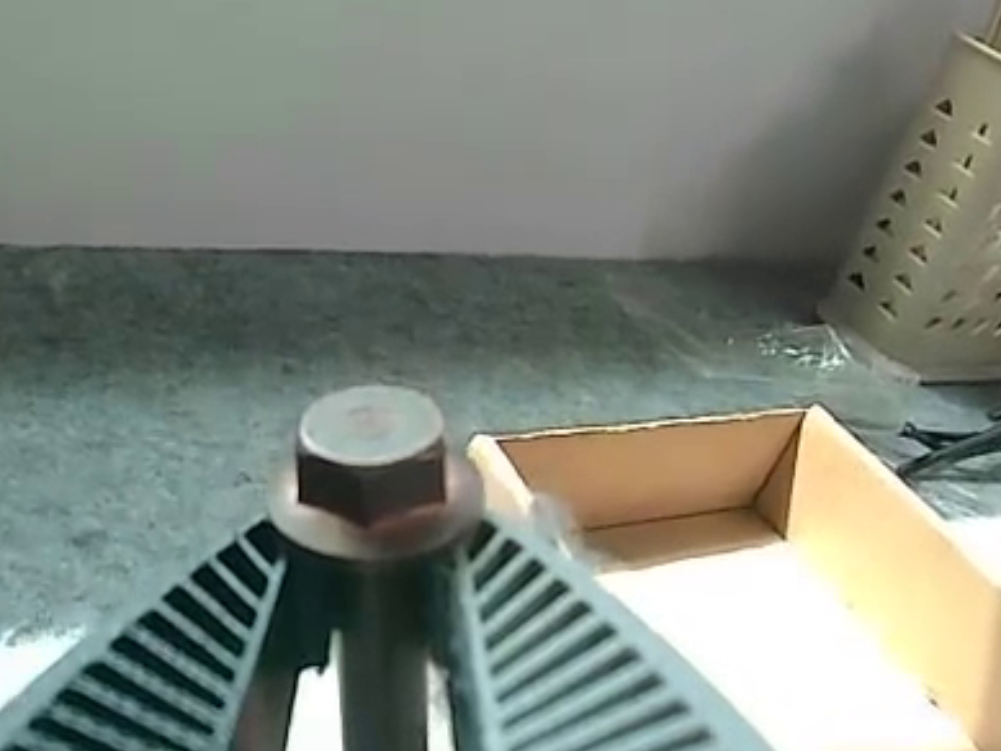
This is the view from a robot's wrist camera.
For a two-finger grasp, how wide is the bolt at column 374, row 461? 1.5cm.
